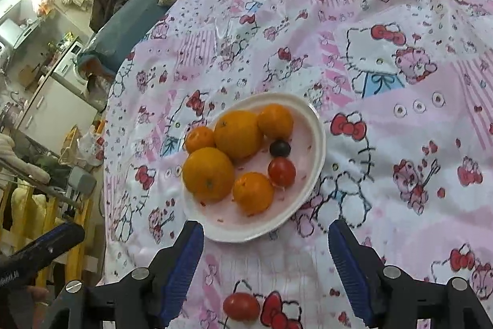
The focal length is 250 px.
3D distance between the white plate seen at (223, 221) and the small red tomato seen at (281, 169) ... 9.1 centimeters.
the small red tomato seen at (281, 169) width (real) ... 2.9 centimeters.
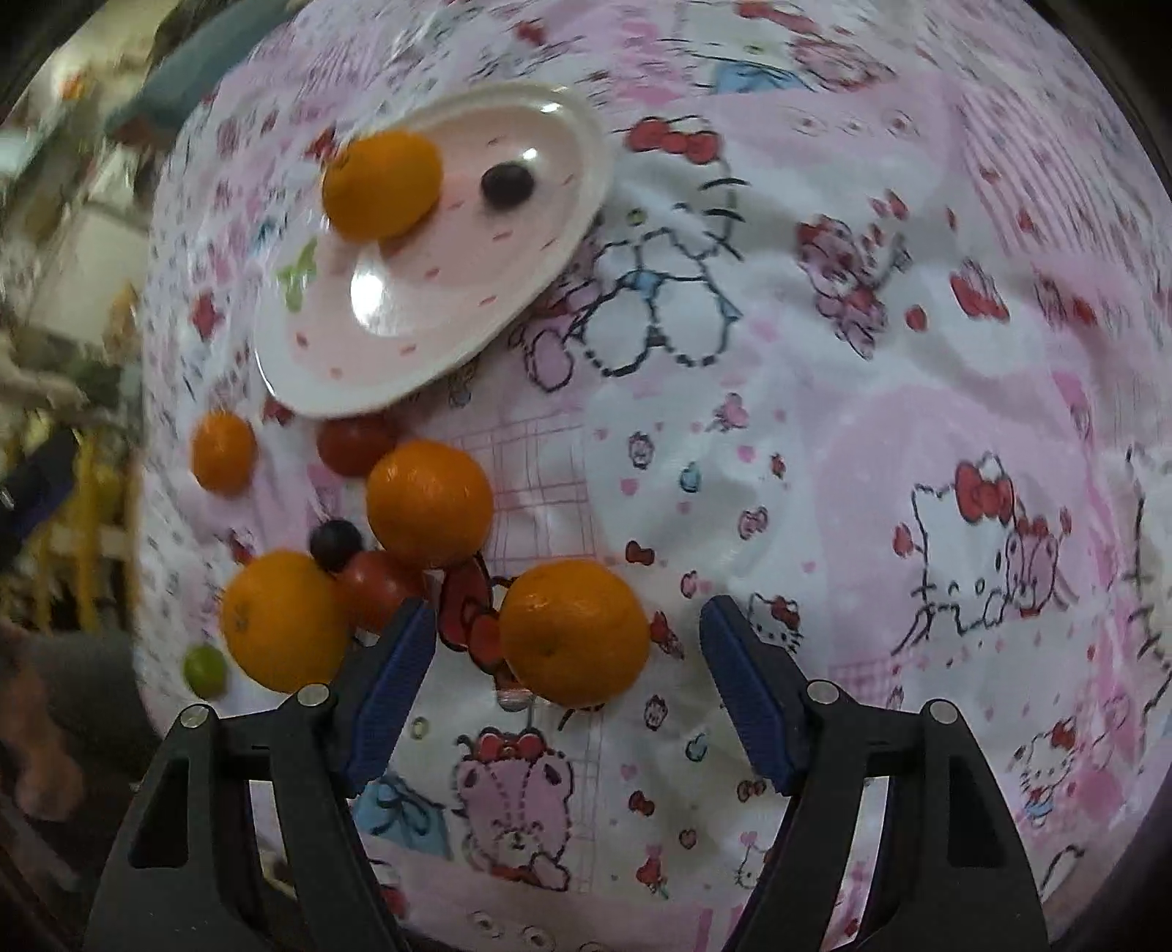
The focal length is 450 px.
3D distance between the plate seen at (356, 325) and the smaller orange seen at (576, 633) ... 18.0 centimeters.
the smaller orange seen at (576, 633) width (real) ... 4.1 centimeters.
